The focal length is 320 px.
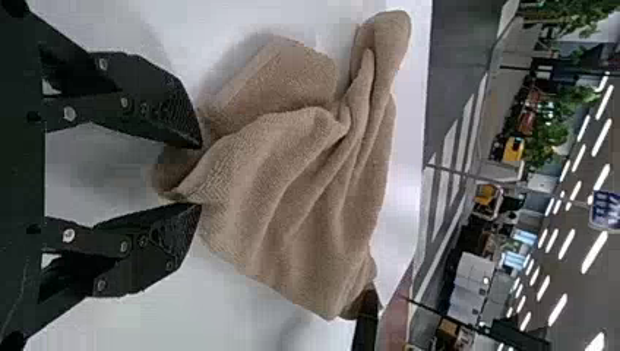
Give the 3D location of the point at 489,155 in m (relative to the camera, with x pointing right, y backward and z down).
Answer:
(4.911, -8.640, -0.508)

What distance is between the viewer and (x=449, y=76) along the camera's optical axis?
3.768 m

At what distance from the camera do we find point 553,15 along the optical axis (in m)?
6.611

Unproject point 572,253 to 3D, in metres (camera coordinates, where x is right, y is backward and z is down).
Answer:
(6.492, -7.753, 1.969)

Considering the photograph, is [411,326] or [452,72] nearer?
[452,72]

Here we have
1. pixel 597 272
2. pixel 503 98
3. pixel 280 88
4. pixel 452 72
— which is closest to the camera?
pixel 280 88

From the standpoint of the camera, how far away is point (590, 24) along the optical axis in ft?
21.879

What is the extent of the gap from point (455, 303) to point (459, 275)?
1.141 meters

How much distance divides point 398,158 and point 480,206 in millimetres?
9059

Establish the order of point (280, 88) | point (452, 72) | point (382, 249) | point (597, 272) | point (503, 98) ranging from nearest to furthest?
point (280, 88) < point (382, 249) < point (452, 72) < point (597, 272) < point (503, 98)

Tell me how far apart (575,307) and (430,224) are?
4.046 metres

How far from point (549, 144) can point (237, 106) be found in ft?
37.054

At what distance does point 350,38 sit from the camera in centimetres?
37.8

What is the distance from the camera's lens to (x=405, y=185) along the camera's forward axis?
617 millimetres

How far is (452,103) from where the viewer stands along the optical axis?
13.886ft

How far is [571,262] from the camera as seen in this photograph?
7.587 metres

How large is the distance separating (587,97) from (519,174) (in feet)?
20.988

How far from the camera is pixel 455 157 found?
17.242ft

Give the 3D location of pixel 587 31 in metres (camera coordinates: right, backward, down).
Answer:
(5.928, -6.722, -3.060)

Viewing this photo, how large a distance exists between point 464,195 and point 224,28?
789.6 cm

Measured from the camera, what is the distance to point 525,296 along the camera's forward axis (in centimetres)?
1048.0

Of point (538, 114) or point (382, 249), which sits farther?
point (538, 114)

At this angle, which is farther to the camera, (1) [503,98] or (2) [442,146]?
(1) [503,98]
